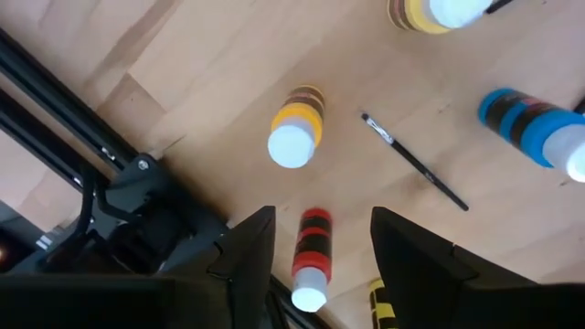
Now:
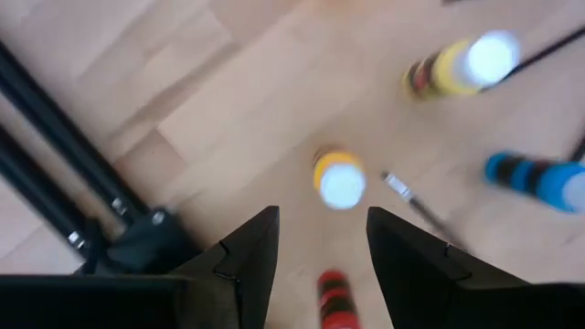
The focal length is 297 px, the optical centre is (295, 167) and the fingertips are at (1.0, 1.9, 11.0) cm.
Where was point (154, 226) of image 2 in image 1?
[143, 170]
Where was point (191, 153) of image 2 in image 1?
[167, 98]
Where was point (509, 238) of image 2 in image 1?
[497, 183]
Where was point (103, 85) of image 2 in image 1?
[66, 28]
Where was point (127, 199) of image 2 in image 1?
[113, 147]
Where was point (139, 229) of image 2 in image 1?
[129, 174]
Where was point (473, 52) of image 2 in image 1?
out of view
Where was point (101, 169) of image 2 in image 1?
[81, 119]
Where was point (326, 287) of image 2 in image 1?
[306, 225]
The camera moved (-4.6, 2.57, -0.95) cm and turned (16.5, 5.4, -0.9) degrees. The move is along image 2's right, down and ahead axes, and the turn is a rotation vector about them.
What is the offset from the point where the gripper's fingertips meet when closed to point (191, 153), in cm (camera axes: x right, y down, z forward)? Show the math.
Same point in image 1: (167, 98)
Lens distortion: small
With the camera's turn undone = (167, 98) rotated by (-16.5, -5.4, 0.9) degrees = (137, 181)
Shift in x = 137 - 191 = -54 px
Pixels from centre = 137 - 295 = -158 px
Depth = (focal length · move right - pixels from centre · move ahead) / shift = (297 · (-4.6) - (-158) · (-0.95)) / (-54) = (-1366.2 - 150.1) / (-54) = -1516.3 / (-54) = 28.1 cm
Right of the camera = (x - centre x) · depth / focal length = (191 - 295) · 28.1 / 297 = -9.8 cm
Down from the camera = (y - centre y) · depth / focal length = (153 - 167) · 28.1 / 297 = -1.3 cm
Offset = (right, down, depth) - fingertips = (-9.8, -1.3, 28.1) - (1.0, 1.9, 11.0) = (-10.8, -3.2, 17.1) cm
Would the fingertips close on that exact spot? no
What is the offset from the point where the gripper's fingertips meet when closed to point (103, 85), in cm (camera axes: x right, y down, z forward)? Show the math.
Same point in image 1: (66, 28)
Lens distortion: small
With the camera's turn undone = (66, 28) rotated by (-16.5, -5.4, 0.9) degrees = (44, 112)
Shift in x = 44 - 103 = -59 px
Pixels from centre = 44 - 295 = -251 px
Depth = (focal length · move right - pixels from centre · move ahead) / shift = (297 · (-4.6) - (-251) · (-0.95)) / (-59) = (-1366.2 - 238.45) / (-59) = -1604.65 / (-59) = 27.2 cm
Right of the camera ≈ -17.8 cm
Down from the camera ≈ -7.6 cm
Offset = (right, down, depth) - fingertips = (-17.8, -7.6, 27.2) - (1.0, 1.9, 11.0) = (-18.8, -9.5, 16.2) cm
Would the fingertips close on that exact spot? no
